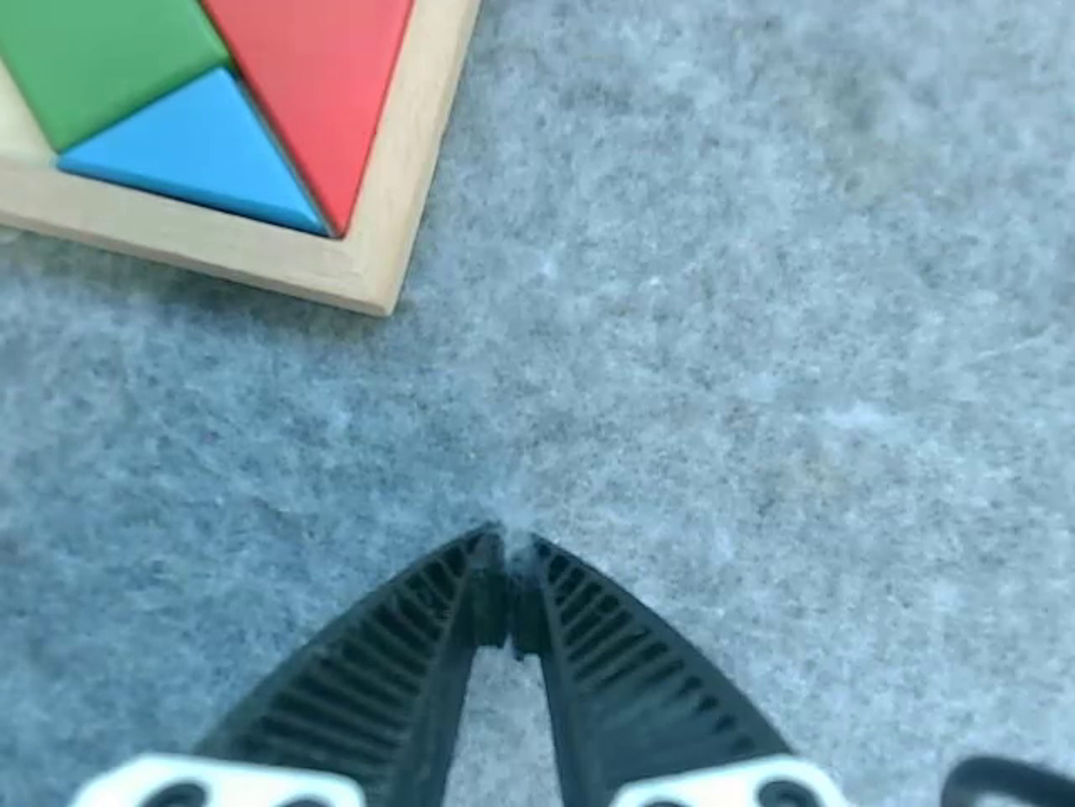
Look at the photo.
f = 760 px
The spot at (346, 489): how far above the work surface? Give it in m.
0.000 m
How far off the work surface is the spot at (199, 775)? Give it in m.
0.060 m
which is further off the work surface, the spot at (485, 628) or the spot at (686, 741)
the spot at (686, 741)
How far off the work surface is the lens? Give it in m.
0.137 m
